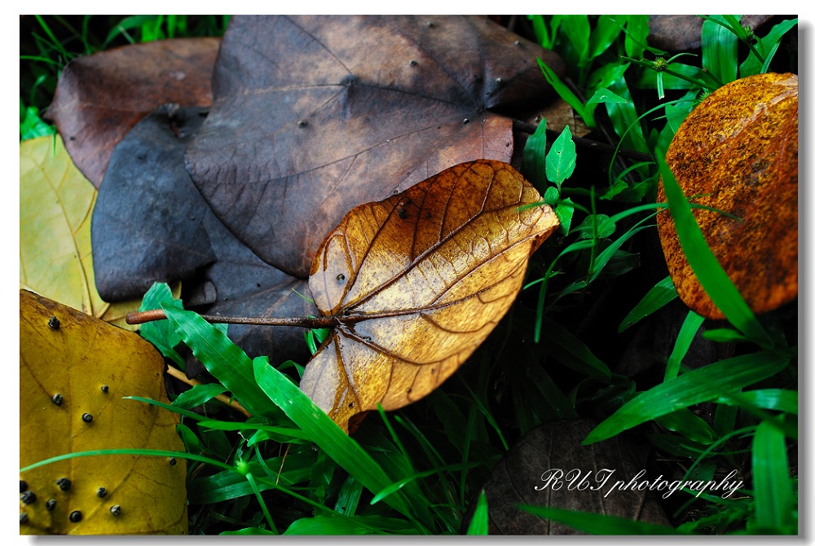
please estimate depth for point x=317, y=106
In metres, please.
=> Around 0.315 metres
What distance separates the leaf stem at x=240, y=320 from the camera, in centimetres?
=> Around 28.1 centimetres
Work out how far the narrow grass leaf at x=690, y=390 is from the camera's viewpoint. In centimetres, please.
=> Around 24.6 centimetres
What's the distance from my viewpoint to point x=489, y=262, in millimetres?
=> Around 251 millimetres
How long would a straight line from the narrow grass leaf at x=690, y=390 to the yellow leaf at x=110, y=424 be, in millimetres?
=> Around 190 millimetres
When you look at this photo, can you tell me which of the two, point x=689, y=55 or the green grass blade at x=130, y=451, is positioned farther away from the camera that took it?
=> Point x=689, y=55
